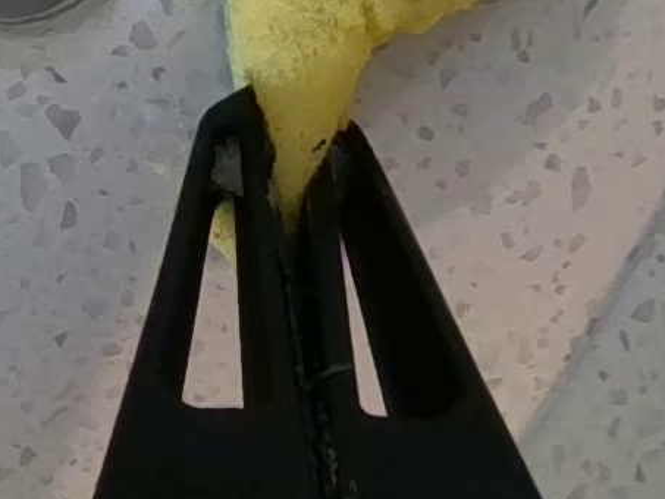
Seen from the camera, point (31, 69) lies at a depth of 12.3 cm.
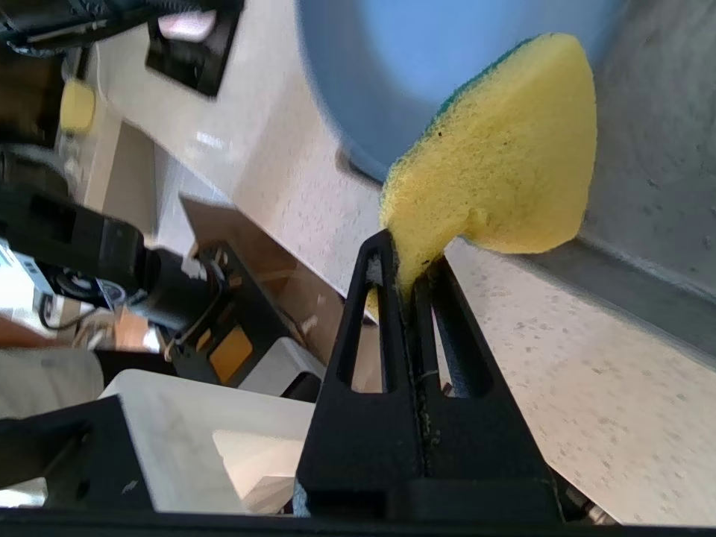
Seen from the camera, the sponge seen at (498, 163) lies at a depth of 12.3 cm.
